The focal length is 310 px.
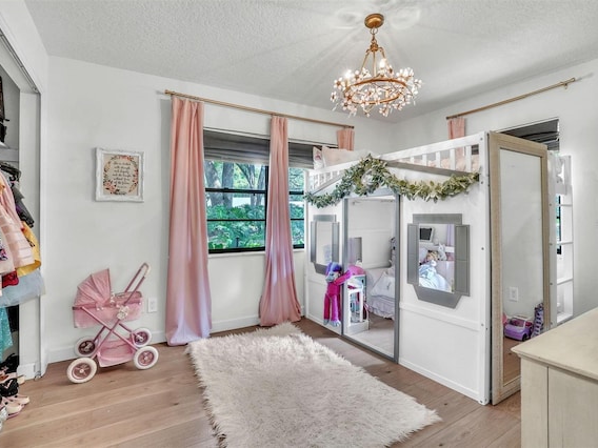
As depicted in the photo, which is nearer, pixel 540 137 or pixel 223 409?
pixel 223 409

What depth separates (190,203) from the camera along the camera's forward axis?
10.3 feet

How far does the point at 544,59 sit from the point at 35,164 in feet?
14.4

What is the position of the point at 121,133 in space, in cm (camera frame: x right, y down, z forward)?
(-169, -87, 298)

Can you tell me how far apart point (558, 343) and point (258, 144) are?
316 cm

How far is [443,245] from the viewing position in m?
2.38

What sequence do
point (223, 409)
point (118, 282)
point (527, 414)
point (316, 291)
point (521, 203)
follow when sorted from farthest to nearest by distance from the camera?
point (316, 291) → point (118, 282) → point (521, 203) → point (223, 409) → point (527, 414)

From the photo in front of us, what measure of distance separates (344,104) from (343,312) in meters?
2.02

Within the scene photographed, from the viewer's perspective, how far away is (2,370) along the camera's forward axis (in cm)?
226

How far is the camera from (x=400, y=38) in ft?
8.19

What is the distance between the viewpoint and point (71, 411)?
2021 millimetres

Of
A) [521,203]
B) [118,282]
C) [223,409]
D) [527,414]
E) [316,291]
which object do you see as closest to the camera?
[527,414]

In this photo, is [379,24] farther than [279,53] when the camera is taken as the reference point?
No

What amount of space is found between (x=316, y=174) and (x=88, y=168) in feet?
7.65

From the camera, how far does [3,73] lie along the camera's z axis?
236cm

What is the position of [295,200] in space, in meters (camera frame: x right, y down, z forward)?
(-0.05, -0.31, 4.08)

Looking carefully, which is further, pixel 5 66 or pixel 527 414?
pixel 5 66

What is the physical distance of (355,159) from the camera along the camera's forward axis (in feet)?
12.0

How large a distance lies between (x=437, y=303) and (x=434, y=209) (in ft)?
2.34

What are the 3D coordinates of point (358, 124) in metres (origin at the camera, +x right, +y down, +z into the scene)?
(0.84, -1.41, 4.47)

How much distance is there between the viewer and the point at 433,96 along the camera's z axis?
3.69 meters

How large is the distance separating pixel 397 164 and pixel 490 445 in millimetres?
1972

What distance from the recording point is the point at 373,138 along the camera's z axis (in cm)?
461
